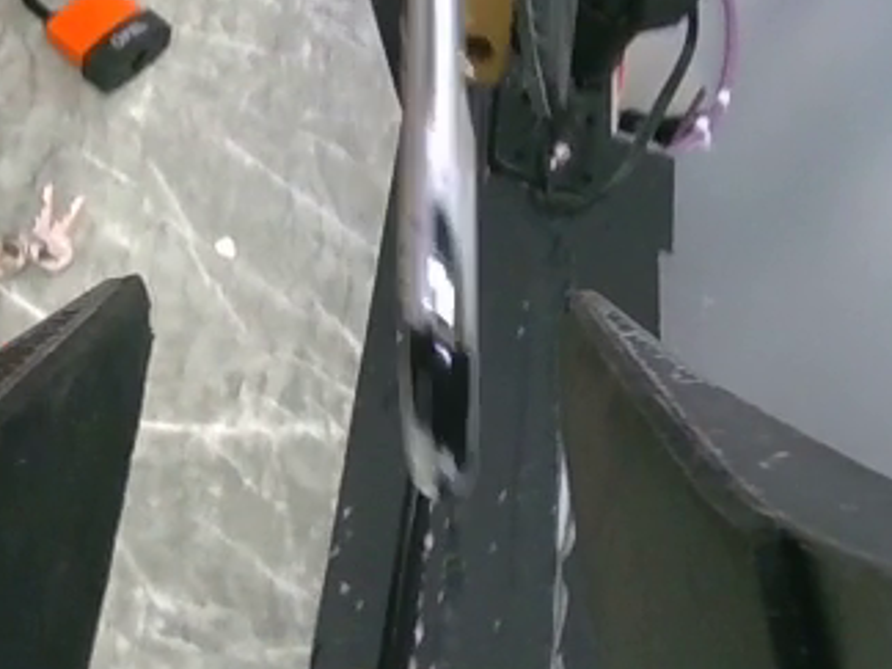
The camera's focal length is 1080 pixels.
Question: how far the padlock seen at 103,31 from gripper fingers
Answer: roughly 39.1 cm

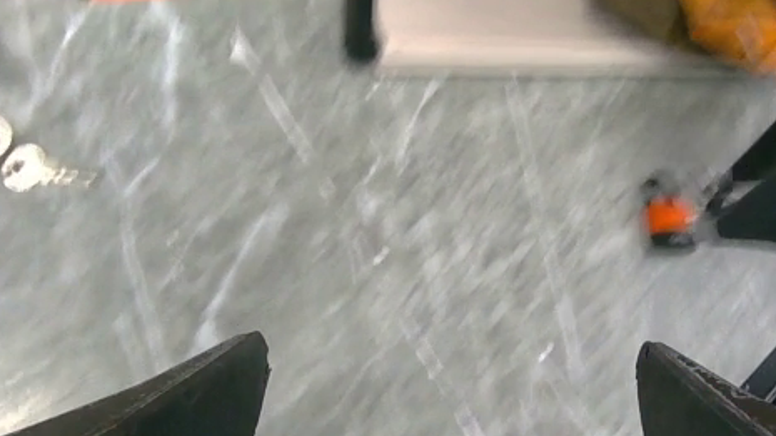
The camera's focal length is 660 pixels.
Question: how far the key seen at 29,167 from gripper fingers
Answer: roughly 31.6 cm

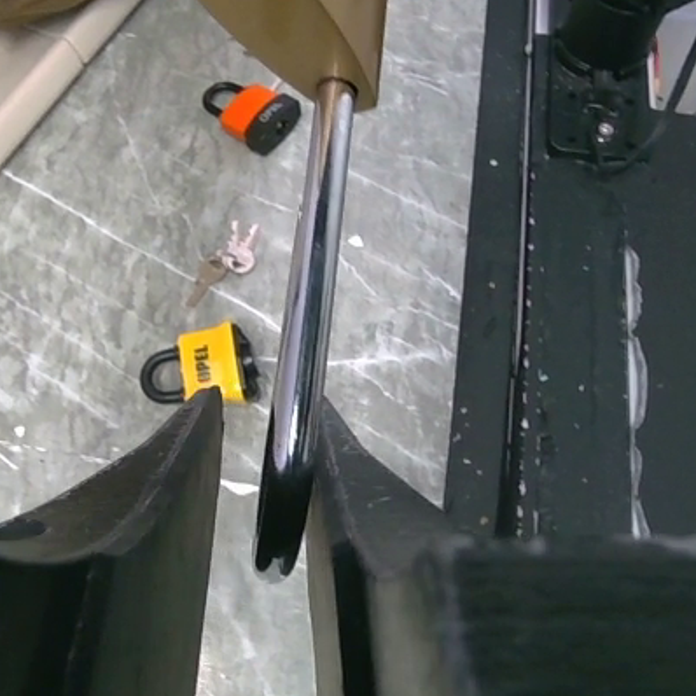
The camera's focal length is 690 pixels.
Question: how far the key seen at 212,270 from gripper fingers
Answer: roughly 31.3 cm

